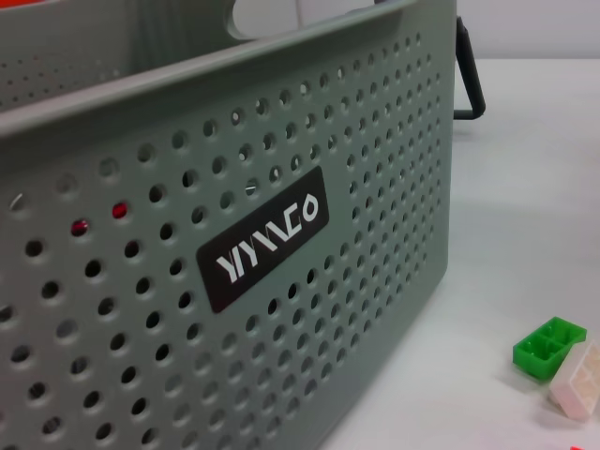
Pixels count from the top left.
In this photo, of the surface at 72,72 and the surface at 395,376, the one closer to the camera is the surface at 395,376.
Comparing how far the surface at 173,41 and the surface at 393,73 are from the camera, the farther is the surface at 173,41.
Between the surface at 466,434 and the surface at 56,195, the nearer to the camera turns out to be the surface at 56,195.
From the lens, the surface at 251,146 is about 159 mm away.
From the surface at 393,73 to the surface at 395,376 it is 134 mm.
